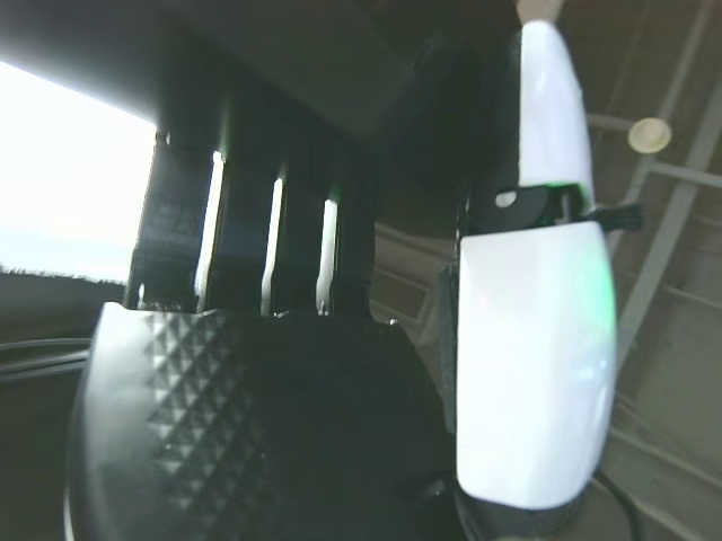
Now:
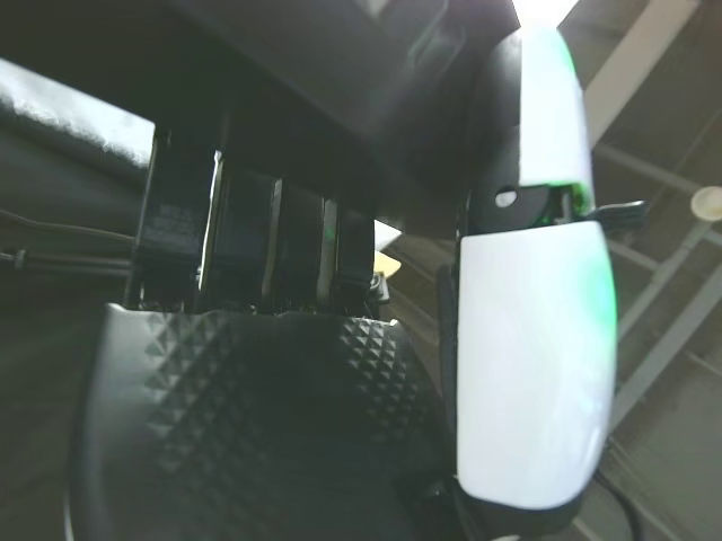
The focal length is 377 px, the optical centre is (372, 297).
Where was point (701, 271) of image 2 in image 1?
[657, 204]
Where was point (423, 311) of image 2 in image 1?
[399, 312]
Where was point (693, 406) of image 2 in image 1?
[685, 338]
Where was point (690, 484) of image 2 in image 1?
[703, 415]
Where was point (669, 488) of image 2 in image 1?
[684, 425]
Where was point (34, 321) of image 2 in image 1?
out of view
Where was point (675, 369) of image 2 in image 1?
[658, 306]
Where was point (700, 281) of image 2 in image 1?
[659, 214]
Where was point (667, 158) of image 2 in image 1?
[596, 102]
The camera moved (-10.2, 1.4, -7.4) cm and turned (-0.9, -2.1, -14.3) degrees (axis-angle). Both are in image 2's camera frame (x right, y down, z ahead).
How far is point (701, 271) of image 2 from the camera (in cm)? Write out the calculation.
Same point in image 1: (657, 204)
Lens distortion: too large to triangulate
Estimated depth ≈ 196.3 cm
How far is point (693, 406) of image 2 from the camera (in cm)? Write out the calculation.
Same point in image 1: (685, 338)
Lens distortion: too large to triangulate
Estimated depth ≈ 215.3 cm
